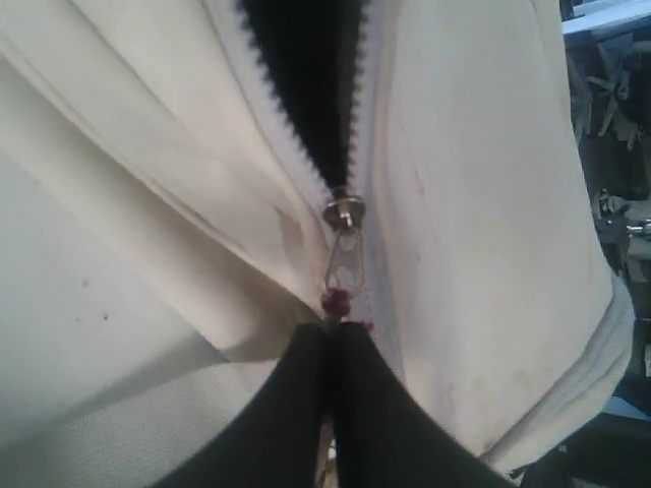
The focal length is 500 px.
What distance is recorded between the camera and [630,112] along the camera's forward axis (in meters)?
3.091

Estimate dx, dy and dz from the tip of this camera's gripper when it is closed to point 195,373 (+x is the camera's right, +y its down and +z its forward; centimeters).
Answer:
(-5.6, 3.2, 9.3)

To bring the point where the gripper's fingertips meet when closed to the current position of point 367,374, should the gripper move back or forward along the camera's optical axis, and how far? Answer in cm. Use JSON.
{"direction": "back", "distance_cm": 2.9}

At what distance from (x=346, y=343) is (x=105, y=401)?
12.8 cm

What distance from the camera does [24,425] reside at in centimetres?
16.9

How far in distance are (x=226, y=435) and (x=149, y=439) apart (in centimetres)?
14.9

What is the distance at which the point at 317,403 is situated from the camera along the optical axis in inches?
3.51

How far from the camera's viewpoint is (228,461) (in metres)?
0.065

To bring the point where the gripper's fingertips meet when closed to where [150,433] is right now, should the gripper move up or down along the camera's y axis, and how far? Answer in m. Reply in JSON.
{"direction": "down", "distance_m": 0.051}

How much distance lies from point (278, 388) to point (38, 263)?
0.133m

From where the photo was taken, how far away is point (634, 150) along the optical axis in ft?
11.649

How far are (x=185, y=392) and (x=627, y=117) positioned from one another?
11.796 feet

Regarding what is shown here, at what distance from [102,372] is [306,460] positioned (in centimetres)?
14.6

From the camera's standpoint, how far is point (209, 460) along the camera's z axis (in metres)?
0.065

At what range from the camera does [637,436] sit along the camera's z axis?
0.480m

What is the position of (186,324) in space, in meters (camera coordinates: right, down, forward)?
(-0.059, 0.044, 0.216)

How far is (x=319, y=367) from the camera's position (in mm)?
97

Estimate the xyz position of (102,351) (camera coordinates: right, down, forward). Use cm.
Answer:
(-8.4, 4.9, 19.1)

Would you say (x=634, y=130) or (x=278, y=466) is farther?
(x=634, y=130)

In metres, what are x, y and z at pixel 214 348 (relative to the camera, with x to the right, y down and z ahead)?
(-0.047, 0.055, 0.216)

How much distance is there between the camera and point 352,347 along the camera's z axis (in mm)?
102

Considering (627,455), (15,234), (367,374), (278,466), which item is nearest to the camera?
(278,466)

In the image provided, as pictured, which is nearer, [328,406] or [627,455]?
[328,406]

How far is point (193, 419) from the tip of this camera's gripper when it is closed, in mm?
116

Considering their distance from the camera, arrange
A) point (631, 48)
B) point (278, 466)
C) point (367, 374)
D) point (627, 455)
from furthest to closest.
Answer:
1. point (631, 48)
2. point (627, 455)
3. point (367, 374)
4. point (278, 466)

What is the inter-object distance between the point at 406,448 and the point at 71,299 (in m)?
0.156

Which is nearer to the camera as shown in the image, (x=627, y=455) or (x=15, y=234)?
(x=15, y=234)
